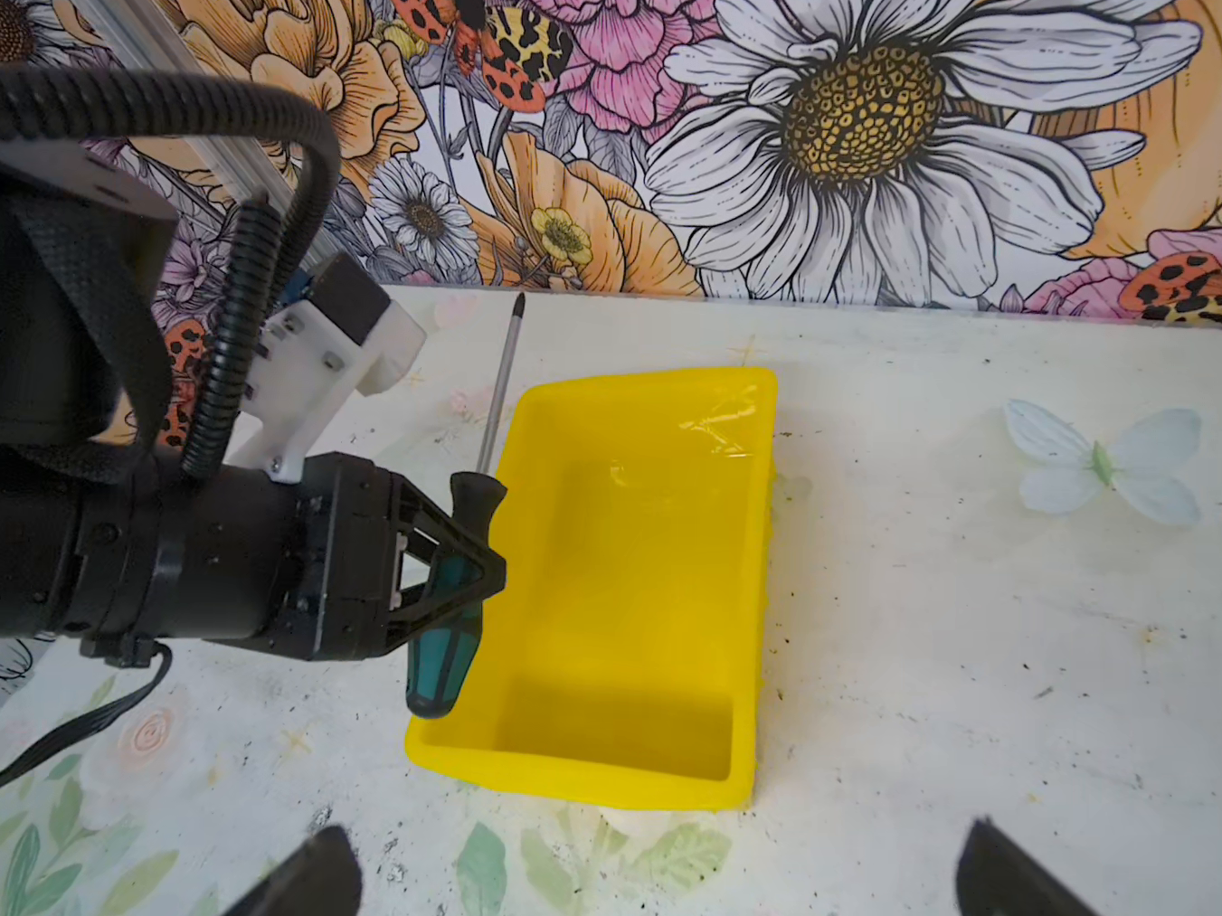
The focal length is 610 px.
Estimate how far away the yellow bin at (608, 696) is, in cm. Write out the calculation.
Physical size ≈ 24.6 cm
Edge pixels: (577, 800), (604, 377)
Size in the image = √((604 - 577)² + (800 - 377)²) = 424 px
Depth = focal length × physical size / size in the image = 610 × 24.6 / 424 = 35.4 cm
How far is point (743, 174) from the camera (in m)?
0.46
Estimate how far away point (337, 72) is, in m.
0.52
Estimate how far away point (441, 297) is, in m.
0.63
